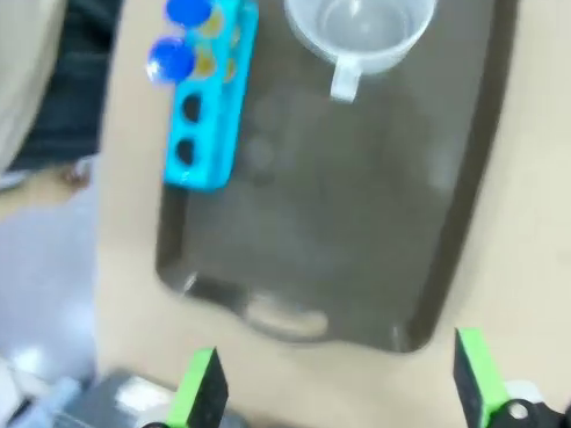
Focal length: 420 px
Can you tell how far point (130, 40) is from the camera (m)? Approximately 0.397 m
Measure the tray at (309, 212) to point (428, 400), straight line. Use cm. Approximately 25.4 cm
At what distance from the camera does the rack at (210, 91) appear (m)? Approximately 0.331 m
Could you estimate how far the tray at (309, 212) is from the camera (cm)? Approximately 39.9 cm
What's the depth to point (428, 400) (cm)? Approximately 42.4 cm
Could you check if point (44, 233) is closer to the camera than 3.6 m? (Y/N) Y
